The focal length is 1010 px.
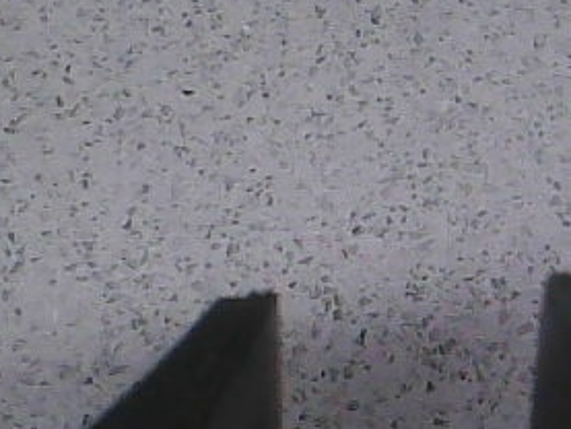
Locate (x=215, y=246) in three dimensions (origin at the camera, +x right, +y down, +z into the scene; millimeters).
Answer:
(-17, 8, 256)

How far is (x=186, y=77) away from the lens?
274mm

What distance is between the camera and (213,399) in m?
0.095

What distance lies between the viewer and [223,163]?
0.264 meters

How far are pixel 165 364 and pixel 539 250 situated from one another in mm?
161

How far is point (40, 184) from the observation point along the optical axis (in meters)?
0.267

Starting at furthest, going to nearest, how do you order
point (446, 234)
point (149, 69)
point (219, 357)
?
point (149, 69)
point (446, 234)
point (219, 357)

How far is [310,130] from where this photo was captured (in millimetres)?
265

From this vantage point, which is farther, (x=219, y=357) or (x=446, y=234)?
(x=446, y=234)

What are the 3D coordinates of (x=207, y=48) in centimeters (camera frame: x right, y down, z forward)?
(-2.1, -4.5, 27.7)

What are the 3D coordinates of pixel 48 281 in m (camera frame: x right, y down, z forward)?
(-0.057, 0.016, 0.256)

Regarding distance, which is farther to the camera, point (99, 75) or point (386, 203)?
point (99, 75)

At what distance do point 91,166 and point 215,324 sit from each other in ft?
0.532

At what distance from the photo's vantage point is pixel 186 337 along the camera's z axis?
0.360 feet

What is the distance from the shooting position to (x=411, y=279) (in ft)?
0.813

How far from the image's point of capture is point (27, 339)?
0.252 meters

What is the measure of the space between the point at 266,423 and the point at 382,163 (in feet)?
0.508

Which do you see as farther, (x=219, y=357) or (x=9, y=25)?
(x=9, y=25)

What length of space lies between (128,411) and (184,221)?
0.166 m

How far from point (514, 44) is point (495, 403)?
0.097 metres

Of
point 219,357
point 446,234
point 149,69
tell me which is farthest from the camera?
point 149,69

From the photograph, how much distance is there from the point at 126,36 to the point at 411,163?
0.283 ft

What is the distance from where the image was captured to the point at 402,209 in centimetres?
25.5
